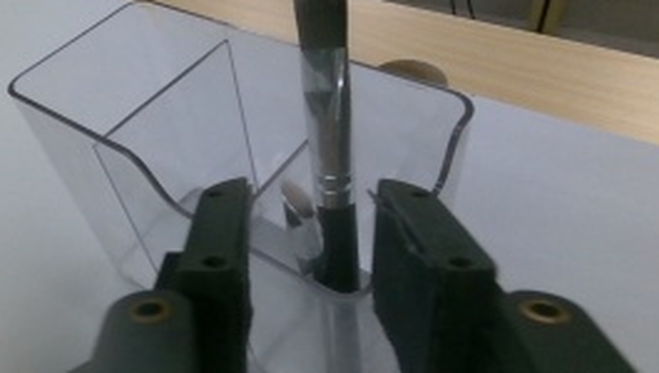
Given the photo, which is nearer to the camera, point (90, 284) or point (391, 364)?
point (391, 364)

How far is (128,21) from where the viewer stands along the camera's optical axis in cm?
18.7

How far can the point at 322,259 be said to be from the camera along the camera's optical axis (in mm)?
163

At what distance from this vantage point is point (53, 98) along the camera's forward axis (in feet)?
0.560

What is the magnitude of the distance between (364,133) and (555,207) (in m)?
0.120

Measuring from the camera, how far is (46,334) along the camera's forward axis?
8.32 inches

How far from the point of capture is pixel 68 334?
0.211m

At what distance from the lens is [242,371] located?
7.8cm

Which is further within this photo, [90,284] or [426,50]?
[426,50]

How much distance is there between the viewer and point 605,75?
338 millimetres

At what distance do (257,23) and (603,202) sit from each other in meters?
0.262

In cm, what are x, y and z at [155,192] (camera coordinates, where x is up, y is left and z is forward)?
(-0.2, 4.6, 13.9)

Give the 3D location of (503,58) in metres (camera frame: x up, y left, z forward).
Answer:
(0.081, -0.108, 0.355)

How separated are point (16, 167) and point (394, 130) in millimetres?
225

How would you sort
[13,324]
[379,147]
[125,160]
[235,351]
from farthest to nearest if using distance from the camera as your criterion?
[13,324], [379,147], [125,160], [235,351]

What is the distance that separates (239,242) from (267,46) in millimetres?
102

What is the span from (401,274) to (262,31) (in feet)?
1.095

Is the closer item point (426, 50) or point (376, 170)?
point (376, 170)

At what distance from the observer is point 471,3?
4.828 ft

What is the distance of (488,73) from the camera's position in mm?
346

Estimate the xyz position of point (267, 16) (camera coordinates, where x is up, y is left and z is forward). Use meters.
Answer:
(0.129, 0.048, 0.406)

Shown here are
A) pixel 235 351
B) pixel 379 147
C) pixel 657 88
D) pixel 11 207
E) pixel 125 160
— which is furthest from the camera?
pixel 657 88
